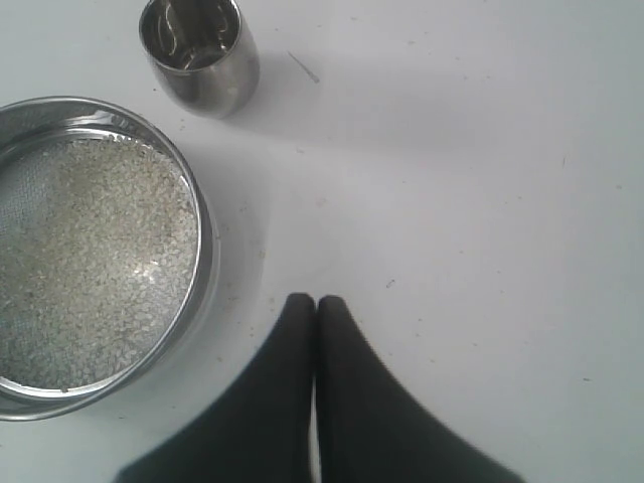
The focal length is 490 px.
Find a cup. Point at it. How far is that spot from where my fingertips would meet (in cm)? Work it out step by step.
Where the fingertips would meet: pixel (318, 354), depth ~ 12.0 cm
Cup: pixel (200, 52), depth ~ 40.9 cm
Ahead = object depth - fingertip depth = 40.9 - 12.0 = 28.9 cm
Right of the fingertips ~ -9.8 cm
Down from the fingertips ~ -17.1 cm
Total distance = sqrt(ahead**2 + right**2 + down**2) = sqrt(28.9**2 + (-9.8)**2 + (-17.1)**2) = 35.0 cm
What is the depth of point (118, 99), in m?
0.431
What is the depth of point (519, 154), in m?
0.396
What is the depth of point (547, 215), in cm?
38.0
